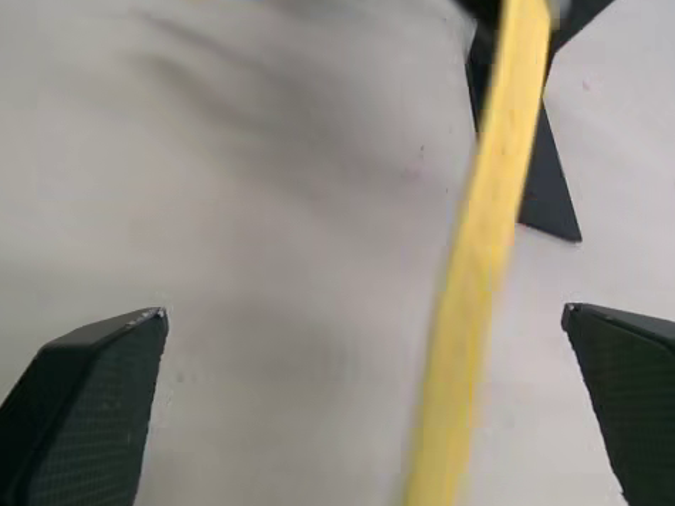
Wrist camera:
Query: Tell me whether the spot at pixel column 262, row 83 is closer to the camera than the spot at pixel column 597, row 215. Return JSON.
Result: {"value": true}
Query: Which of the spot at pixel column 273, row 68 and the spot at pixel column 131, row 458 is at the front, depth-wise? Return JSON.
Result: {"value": "spot at pixel column 131, row 458"}
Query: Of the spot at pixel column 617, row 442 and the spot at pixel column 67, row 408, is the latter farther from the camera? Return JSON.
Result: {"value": false}
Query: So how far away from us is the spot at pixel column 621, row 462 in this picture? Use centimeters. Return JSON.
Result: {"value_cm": 8.6}
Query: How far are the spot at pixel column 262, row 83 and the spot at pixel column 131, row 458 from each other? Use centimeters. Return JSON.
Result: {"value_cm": 16.2}
